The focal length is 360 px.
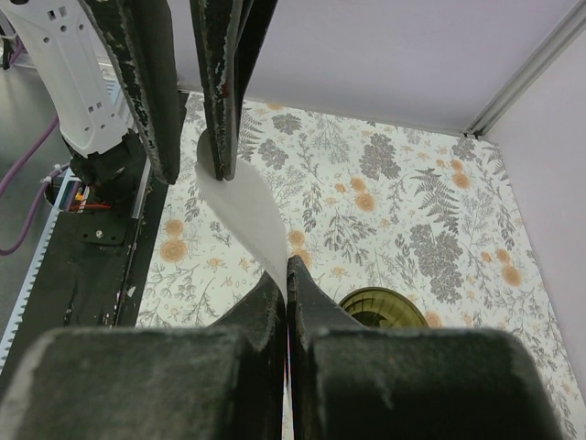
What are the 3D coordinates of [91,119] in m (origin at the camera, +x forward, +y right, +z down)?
(0.406, -0.229, -0.116)

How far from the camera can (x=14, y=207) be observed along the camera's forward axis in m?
0.54

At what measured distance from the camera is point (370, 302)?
1.243 ft

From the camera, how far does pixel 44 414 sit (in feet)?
0.10

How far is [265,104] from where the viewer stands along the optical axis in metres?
0.76

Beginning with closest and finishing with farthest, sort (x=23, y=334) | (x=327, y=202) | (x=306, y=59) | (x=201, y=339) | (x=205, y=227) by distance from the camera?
(x=201, y=339) < (x=23, y=334) < (x=205, y=227) < (x=327, y=202) < (x=306, y=59)

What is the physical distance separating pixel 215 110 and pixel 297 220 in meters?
0.54

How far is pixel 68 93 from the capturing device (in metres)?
0.37

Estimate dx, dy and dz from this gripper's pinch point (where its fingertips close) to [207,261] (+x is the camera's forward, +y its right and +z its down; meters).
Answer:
(0.414, -0.130, 0.046)

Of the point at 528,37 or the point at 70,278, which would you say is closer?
the point at 70,278

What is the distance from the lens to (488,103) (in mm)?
822

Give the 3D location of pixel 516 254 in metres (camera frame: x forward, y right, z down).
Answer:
(0.692, 0.438, 0.064)

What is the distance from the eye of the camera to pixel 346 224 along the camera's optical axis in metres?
0.65

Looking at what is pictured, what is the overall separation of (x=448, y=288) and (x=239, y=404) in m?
0.66

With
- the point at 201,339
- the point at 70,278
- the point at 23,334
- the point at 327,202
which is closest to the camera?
the point at 201,339

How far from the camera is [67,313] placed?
0.48 meters

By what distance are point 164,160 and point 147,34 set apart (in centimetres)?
3.4

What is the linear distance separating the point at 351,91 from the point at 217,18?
767 mm

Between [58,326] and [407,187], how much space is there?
0.63 m

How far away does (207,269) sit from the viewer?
558mm

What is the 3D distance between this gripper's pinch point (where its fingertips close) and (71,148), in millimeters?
422

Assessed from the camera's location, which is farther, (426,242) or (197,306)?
(426,242)

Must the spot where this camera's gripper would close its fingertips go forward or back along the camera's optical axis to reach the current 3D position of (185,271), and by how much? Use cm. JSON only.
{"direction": "forward", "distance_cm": 39.9}

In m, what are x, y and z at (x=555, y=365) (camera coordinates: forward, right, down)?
(0.594, 0.441, 0.241)

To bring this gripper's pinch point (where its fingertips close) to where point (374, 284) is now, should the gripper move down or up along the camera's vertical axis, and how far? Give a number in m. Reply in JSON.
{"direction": "down", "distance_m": 0.088}

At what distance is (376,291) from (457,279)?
342mm

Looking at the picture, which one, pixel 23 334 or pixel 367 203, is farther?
pixel 367 203
